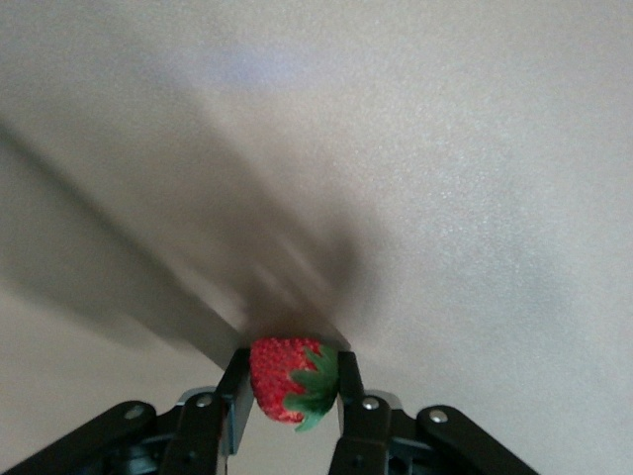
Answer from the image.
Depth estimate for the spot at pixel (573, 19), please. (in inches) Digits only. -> 4.1
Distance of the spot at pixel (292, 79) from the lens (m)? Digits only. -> 0.110
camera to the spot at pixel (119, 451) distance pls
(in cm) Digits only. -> 9.8
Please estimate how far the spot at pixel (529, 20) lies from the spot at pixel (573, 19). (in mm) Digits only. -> 12
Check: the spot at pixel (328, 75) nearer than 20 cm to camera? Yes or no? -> Yes
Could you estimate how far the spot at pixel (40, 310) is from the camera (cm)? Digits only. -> 14.2
